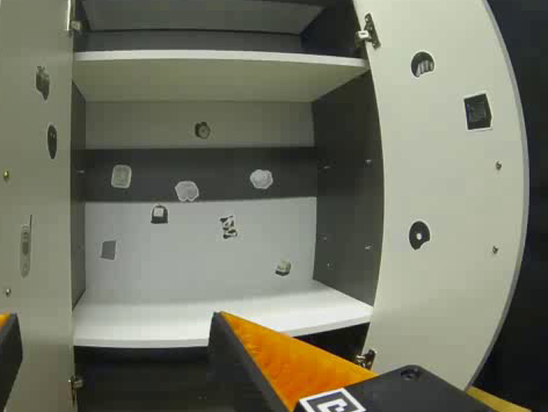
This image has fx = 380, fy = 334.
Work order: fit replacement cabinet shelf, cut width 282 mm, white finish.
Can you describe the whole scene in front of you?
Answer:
I'm facing an open cabinet with pale doors, white shelves and dark grey side walls. Small grey and black sticker-like cutouts are scattered over the back panel and the doors. Parts of a black and orange gripper, one with a black-and-white marker on it, show at the bottom of the view.
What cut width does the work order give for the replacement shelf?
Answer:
The work order gives a cut width of 282 mm.
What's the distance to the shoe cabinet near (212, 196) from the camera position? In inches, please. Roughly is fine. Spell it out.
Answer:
Twenty-eight inches.
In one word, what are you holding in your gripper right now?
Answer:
Nothing
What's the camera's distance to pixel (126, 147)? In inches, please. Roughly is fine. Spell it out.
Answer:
Twenty-six inches.
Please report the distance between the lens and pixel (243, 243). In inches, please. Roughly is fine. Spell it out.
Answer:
Thirty inches.
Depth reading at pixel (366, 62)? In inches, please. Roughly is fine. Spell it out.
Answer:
Twenty-two inches.
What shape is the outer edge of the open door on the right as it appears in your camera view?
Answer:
Curved, bowing outward
